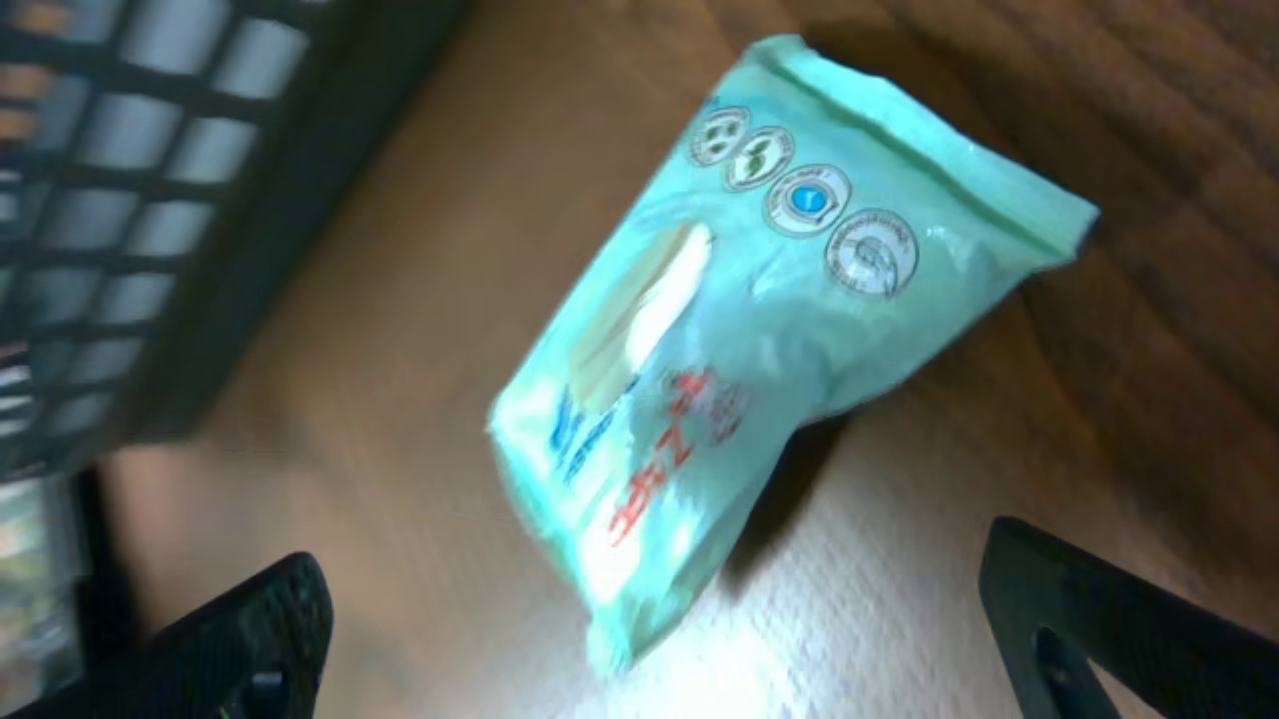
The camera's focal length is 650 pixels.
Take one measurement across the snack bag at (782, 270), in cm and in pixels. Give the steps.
Actual size ≈ 12.2 cm
Edge pixels: (520, 513), (944, 121)
Size in the image = sqrt((944 - 520)^2 + (513 - 121)^2) = 577 px
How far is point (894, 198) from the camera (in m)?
0.11
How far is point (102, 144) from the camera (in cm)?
19.2
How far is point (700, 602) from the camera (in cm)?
15.5
